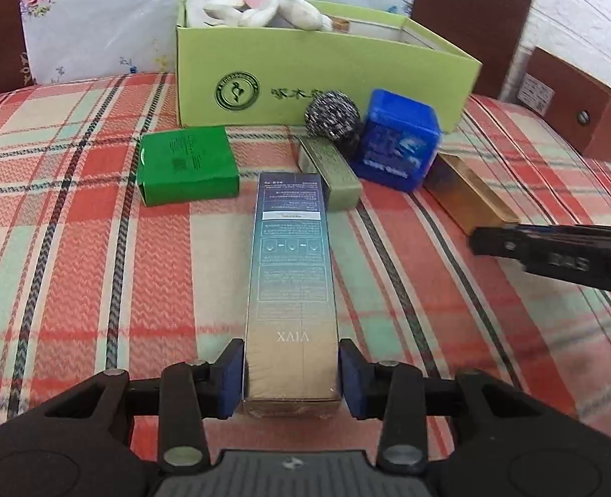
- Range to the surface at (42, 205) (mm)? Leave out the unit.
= 204
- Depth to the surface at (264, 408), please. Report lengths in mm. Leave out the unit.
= 131
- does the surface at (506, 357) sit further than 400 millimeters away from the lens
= no
